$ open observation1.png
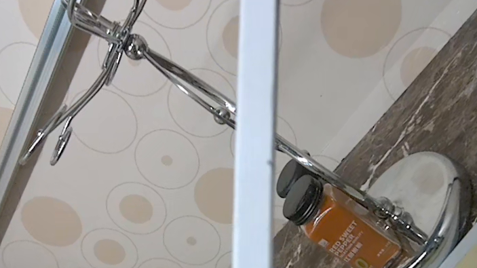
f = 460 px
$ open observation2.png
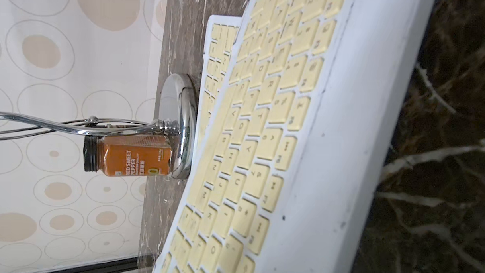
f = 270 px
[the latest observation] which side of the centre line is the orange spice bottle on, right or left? Left.
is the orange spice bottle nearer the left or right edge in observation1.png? Right.
